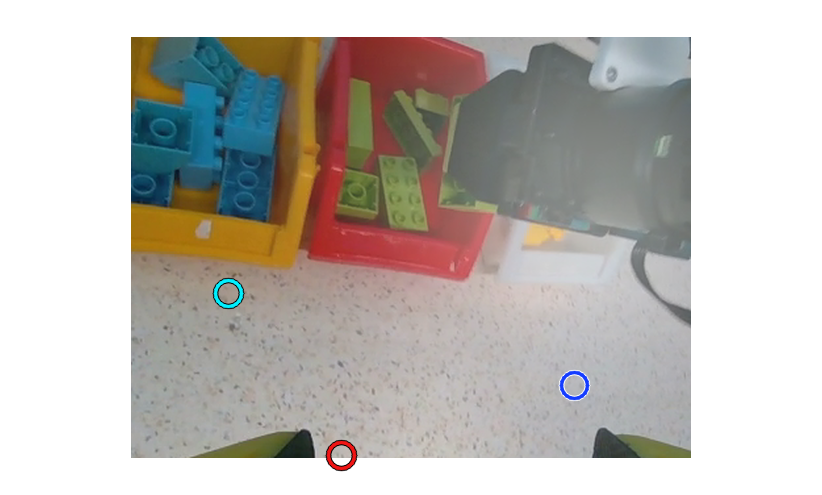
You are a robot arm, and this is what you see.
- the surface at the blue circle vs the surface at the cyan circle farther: the surface at the blue circle
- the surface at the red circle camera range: 12.8 in
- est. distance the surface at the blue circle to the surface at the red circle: 8.1 in
